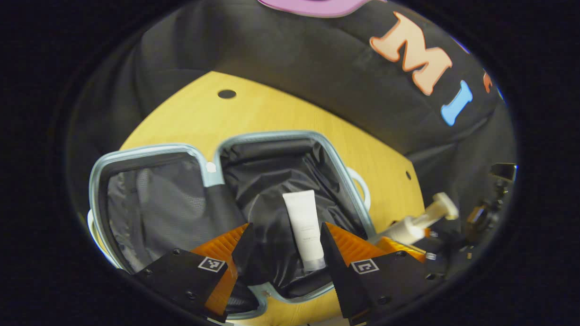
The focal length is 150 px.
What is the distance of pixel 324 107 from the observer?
1.654 ft

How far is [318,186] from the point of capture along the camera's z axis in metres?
0.304

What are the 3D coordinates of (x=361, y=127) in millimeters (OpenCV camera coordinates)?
(290, -163, 556)

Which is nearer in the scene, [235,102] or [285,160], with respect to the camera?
[285,160]

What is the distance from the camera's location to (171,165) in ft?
0.550

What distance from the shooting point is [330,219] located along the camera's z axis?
27.1 centimetres

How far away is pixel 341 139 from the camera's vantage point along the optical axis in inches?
18.36

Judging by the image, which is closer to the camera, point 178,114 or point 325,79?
point 178,114

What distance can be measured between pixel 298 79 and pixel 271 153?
1.056 feet

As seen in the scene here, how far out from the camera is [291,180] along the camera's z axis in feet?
0.944

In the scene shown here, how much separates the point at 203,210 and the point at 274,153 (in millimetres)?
167

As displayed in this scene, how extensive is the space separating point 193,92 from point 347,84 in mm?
469

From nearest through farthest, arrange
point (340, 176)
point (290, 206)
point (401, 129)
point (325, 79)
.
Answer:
1. point (290, 206)
2. point (340, 176)
3. point (325, 79)
4. point (401, 129)

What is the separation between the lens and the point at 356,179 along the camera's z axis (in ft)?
1.229

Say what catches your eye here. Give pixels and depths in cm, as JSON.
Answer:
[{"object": "suitcase", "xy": [272, 134], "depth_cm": 25.3}, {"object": "white tube", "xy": [304, 225], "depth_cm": 22.5}]

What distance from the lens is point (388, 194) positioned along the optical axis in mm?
422

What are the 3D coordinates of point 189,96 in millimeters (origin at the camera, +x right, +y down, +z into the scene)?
(-280, -211, 313)

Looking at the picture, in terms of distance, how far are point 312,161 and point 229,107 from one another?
0.861 feet
